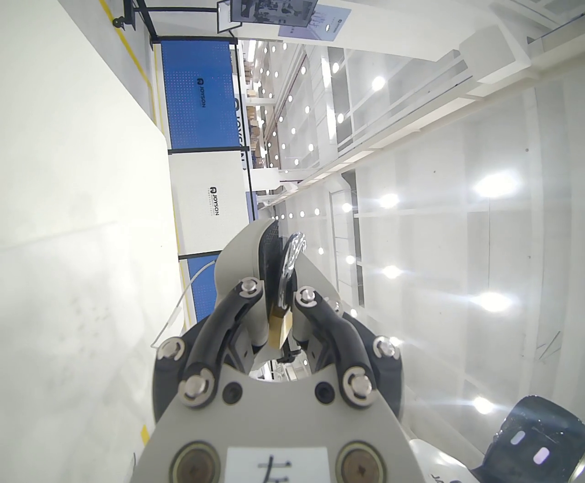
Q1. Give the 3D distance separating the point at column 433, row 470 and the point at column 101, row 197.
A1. 75 centimeters

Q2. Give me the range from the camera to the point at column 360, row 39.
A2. 285 centimeters

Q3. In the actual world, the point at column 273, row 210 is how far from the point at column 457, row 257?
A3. 689 centimeters

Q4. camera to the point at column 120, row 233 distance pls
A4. 34 centimeters

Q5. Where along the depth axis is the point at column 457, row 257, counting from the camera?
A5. 476 centimeters

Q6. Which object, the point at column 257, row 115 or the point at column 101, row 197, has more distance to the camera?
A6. The point at column 257, row 115

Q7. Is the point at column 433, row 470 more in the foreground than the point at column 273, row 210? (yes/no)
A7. Yes

